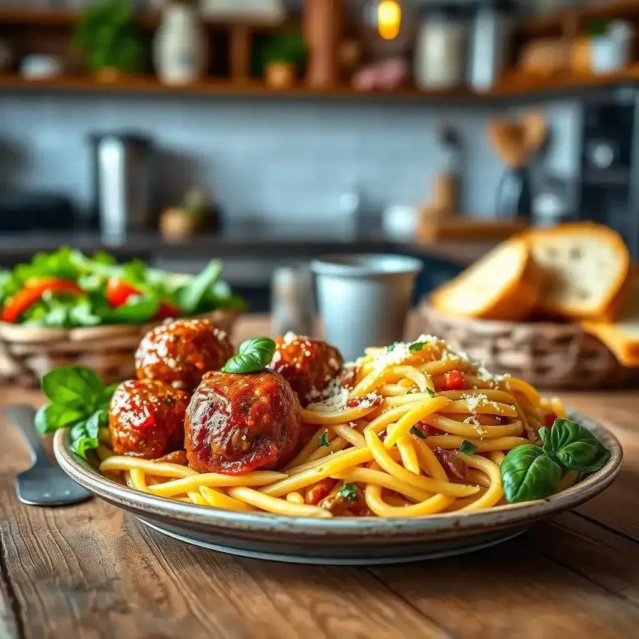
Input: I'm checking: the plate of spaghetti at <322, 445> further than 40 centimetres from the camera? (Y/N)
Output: Y
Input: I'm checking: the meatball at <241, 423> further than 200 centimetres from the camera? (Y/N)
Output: N
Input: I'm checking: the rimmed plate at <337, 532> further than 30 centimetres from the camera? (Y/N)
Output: Y
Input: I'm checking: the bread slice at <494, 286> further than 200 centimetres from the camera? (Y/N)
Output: N
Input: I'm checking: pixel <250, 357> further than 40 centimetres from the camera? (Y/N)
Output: Y
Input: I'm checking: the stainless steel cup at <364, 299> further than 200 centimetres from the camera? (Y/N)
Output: N
